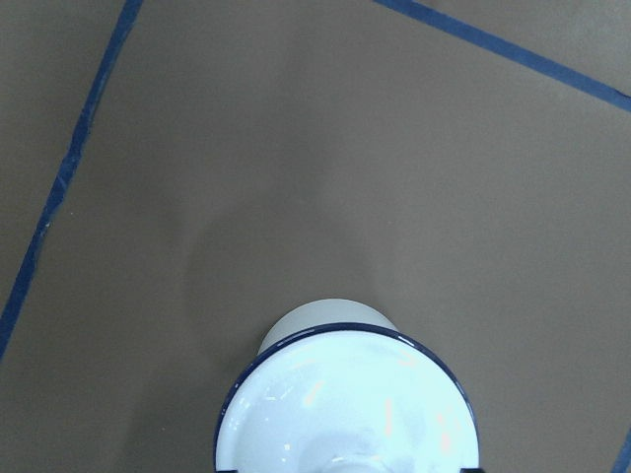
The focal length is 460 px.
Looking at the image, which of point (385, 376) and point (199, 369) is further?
point (199, 369)

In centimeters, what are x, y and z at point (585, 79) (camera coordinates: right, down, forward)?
(16.8, -9.9, 28.4)

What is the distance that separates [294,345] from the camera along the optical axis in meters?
0.19

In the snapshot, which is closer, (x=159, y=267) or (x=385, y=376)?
(x=385, y=376)

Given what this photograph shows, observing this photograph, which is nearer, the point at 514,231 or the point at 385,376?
the point at 385,376

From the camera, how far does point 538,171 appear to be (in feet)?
0.94

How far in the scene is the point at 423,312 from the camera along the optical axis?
28.8 centimetres

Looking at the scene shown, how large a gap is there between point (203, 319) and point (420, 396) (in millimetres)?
154

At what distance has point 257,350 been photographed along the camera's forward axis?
0.940 feet

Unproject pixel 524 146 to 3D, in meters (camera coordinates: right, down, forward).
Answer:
(0.129, -0.057, 0.284)

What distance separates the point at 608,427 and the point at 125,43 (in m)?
0.39

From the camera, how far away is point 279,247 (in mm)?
284

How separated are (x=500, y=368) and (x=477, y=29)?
0.696 ft

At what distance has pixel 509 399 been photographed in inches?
11.47

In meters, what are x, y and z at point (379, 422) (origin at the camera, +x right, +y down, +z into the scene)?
(0.024, 0.071, 0.176)

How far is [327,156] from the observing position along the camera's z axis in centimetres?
28.2

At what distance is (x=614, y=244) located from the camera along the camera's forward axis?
28.8 cm

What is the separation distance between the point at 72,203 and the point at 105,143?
0.04 m

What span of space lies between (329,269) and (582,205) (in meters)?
0.16

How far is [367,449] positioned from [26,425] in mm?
233

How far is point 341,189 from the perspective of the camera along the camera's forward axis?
28.3 centimetres
